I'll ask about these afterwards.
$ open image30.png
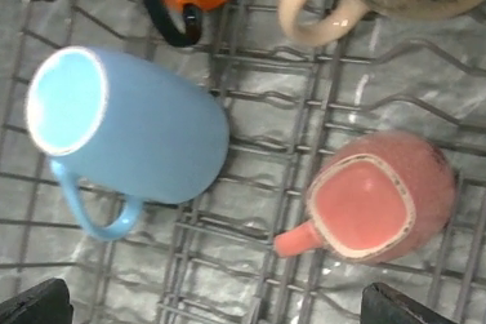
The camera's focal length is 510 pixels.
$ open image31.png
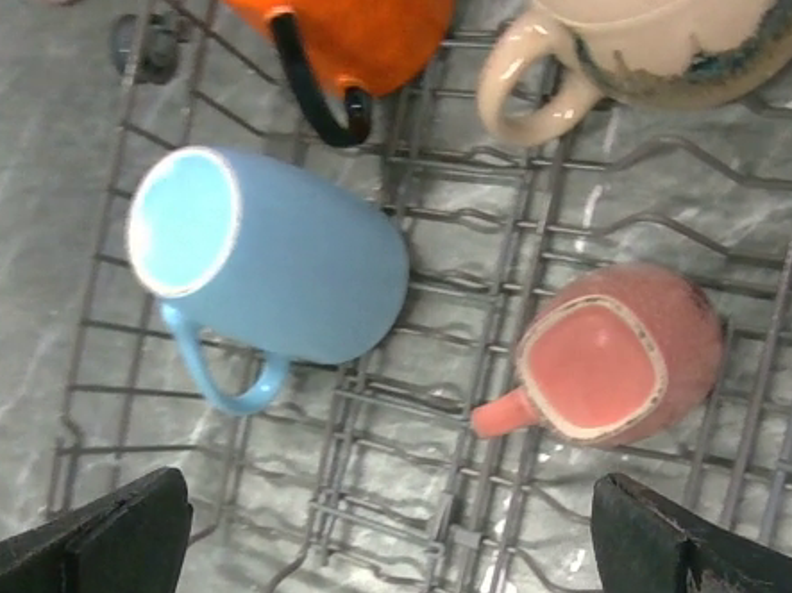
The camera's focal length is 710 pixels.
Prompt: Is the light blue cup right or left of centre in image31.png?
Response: Left

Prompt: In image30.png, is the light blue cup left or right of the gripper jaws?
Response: Left

